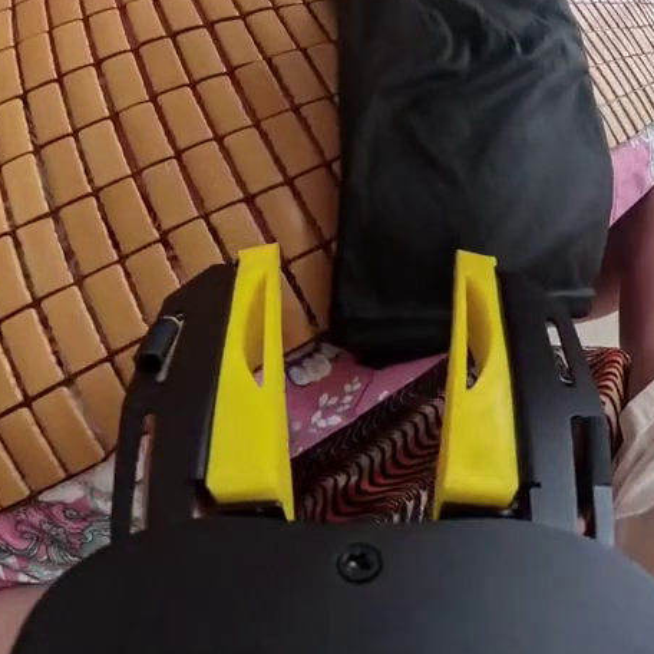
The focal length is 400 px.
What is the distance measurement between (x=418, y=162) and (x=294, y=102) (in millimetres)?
83

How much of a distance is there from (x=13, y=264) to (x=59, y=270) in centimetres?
2.7

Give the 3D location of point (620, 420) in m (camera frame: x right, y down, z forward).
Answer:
(0.208, 0.079, 0.244)

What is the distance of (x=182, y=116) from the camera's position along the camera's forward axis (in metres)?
0.199

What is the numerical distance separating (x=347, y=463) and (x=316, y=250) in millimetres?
257

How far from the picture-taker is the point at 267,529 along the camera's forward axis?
57mm

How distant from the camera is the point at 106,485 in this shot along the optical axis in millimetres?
188

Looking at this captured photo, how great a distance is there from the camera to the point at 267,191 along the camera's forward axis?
20.9cm

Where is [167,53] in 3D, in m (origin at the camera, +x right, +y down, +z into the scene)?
(-0.103, -0.158, 0.196)

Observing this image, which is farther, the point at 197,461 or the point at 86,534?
the point at 86,534

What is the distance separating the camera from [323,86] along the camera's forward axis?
0.716ft

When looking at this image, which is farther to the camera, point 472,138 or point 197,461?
point 472,138

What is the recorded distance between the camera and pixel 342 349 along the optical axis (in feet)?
0.718

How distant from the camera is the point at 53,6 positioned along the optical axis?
17.6cm

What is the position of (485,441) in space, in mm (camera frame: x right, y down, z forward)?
(29, 22, 71)

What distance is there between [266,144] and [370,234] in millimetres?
80

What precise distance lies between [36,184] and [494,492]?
9.43 inches

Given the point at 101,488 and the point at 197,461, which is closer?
the point at 197,461

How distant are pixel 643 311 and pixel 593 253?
112 millimetres

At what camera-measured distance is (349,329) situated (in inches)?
8.16

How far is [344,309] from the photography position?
0.676 feet
